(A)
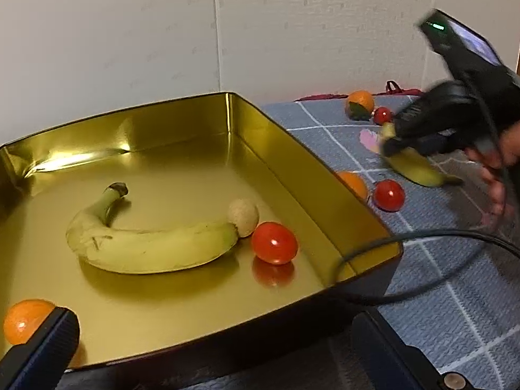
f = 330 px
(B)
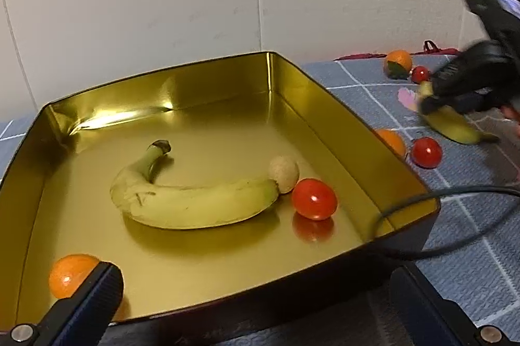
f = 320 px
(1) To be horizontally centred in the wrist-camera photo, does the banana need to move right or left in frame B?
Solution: right
